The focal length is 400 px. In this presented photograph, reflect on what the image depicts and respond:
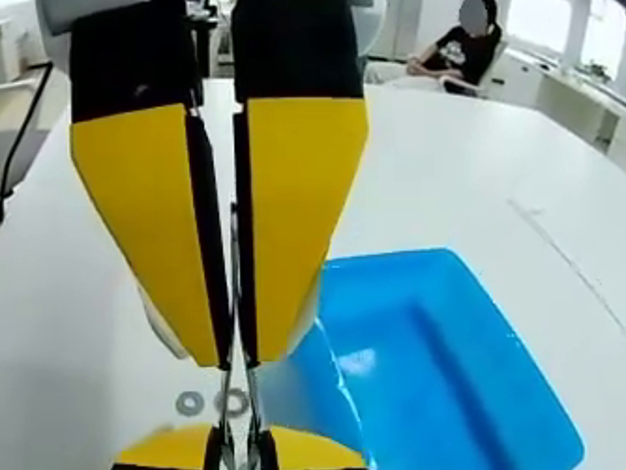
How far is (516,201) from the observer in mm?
472

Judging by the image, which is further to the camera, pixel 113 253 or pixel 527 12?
pixel 527 12

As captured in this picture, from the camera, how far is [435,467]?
186 millimetres

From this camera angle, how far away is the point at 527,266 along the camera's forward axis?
0.36 meters

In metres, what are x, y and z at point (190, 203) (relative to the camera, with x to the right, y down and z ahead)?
(-0.020, -0.005, 0.064)

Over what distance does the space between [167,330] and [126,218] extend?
0.02m

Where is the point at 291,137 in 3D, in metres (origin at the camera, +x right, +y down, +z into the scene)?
(-0.003, -0.016, 0.066)

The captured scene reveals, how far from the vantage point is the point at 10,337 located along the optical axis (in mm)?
199

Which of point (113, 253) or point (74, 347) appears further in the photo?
point (113, 253)

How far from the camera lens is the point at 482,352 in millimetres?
226

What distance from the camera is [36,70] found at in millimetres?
3457

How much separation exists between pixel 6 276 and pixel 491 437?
14.27 inches

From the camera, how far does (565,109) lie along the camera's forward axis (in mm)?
2525

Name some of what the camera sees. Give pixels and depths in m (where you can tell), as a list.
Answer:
- tweezers [253,429]
- container [441,390]: 0.229 m

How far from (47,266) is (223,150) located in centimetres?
25.2

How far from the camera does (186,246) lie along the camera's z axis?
2.54 inches

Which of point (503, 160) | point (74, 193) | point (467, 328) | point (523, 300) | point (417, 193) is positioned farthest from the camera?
point (503, 160)

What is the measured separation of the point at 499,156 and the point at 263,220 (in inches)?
24.88
